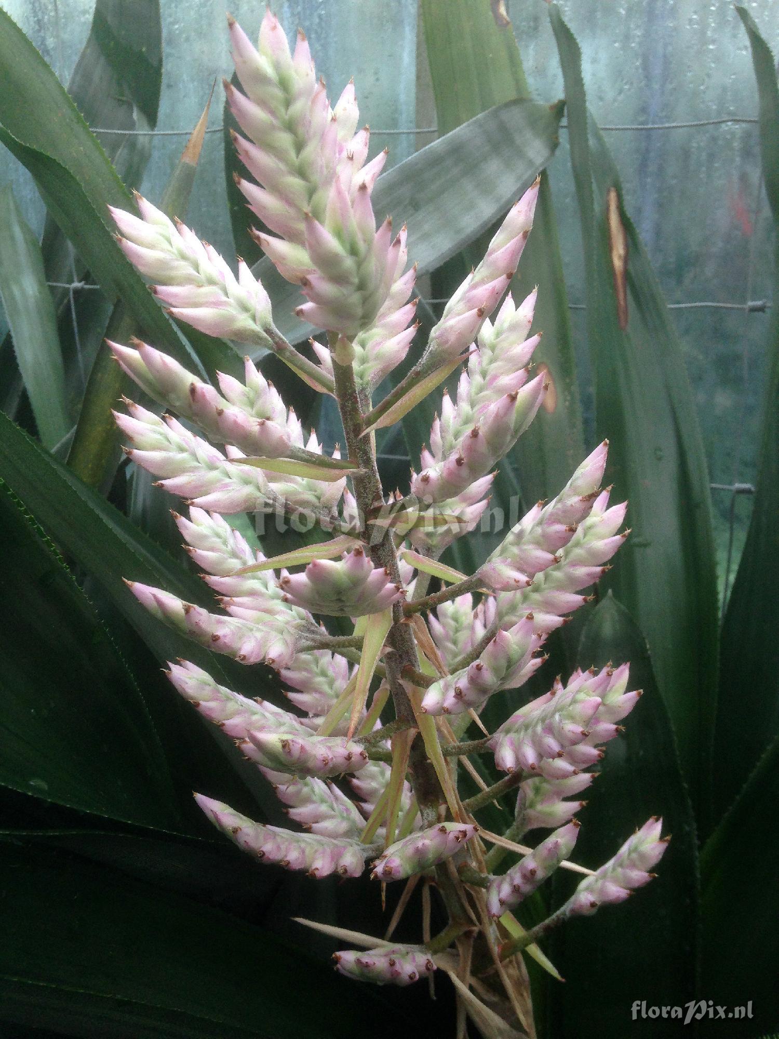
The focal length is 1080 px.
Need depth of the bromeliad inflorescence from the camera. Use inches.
18.4 in.
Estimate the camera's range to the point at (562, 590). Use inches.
18.3 in.
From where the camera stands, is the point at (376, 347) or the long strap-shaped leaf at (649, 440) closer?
The point at (376, 347).
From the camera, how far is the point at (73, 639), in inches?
23.0 in.
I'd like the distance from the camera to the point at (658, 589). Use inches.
28.2 in.
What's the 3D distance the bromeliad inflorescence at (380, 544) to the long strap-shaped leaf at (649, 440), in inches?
13.1 in.
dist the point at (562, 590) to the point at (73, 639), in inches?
10.9 in.
